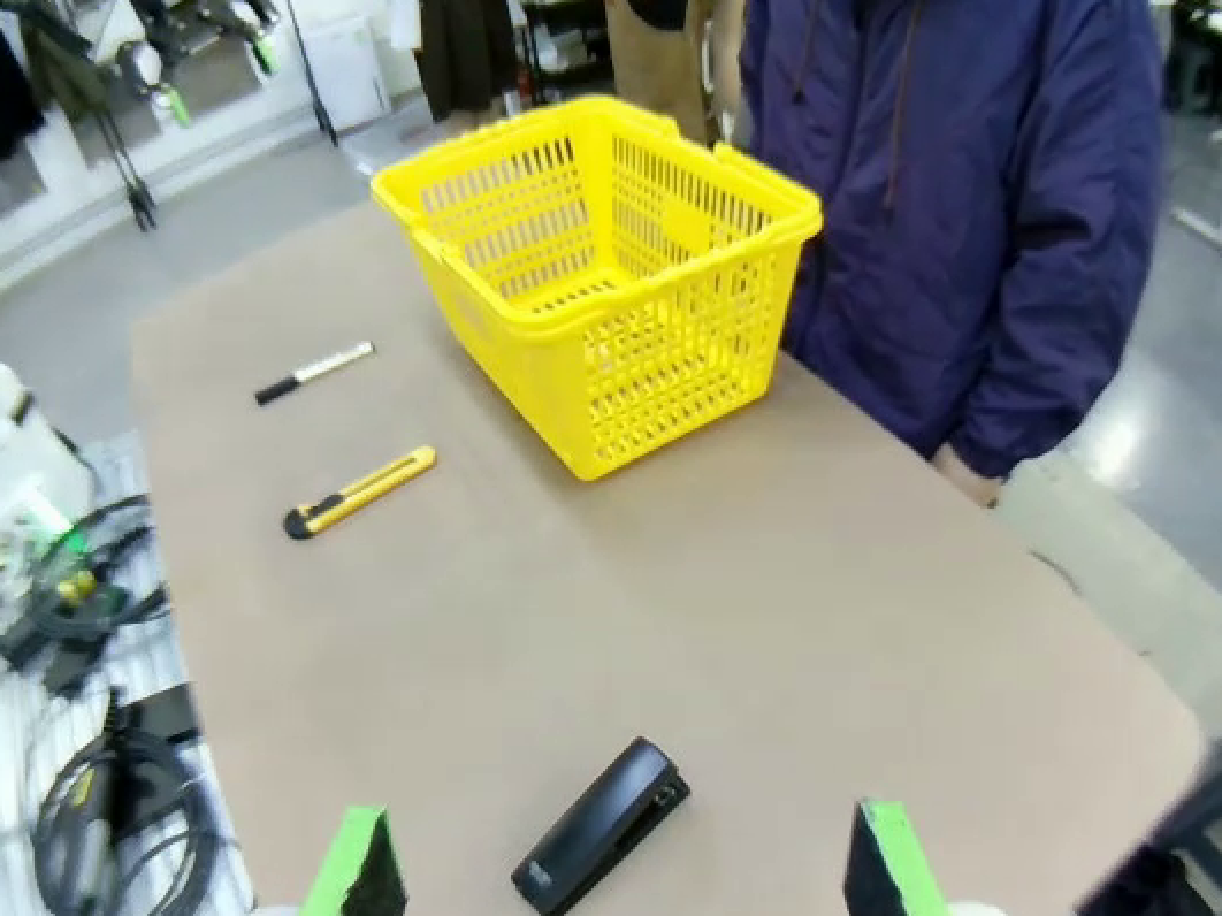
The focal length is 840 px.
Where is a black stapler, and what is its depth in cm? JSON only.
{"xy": [640, 785], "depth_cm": 45.5}
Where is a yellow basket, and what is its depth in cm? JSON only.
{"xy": [608, 261], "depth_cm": 85.4}
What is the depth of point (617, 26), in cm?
190.4
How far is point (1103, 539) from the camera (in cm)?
166.5
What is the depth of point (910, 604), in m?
0.564
